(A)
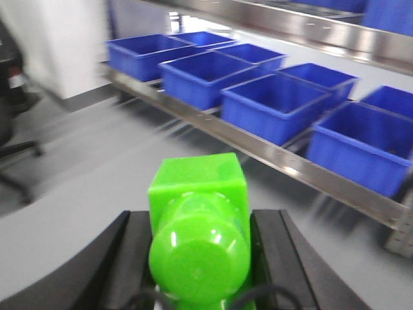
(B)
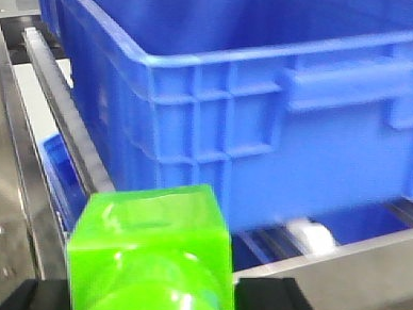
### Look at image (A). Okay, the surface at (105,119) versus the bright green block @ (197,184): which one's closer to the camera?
the bright green block @ (197,184)

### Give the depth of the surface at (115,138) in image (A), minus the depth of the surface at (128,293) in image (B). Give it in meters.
1.97 metres

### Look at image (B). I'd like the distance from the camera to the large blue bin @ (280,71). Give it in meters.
approx. 0.40 metres

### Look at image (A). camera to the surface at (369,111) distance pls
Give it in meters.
approx. 1.36 metres

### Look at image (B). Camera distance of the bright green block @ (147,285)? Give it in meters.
approx. 0.09 metres

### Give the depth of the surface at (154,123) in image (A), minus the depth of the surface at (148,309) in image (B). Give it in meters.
2.11 metres

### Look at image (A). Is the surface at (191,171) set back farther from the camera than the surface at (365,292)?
nope

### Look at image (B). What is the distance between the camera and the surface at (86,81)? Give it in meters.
approx. 0.58 metres

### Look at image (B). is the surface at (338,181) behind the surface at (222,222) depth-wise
yep

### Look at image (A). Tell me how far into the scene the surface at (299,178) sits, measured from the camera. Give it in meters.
approx. 1.23 metres

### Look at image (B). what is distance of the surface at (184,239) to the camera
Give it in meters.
approx. 0.10 metres

